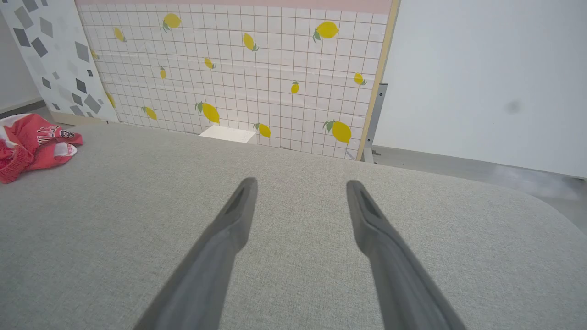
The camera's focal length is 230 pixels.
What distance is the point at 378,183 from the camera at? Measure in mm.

Approximately 384 millimeters.

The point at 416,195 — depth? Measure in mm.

Approximately 361 millimeters.

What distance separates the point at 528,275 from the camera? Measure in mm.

Approximately 249 millimeters.

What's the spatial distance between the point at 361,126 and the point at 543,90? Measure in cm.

Approximately 72.8 centimeters.

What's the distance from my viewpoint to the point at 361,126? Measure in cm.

Approximately 90.4 centimeters.

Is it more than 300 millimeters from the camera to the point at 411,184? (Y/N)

Y.

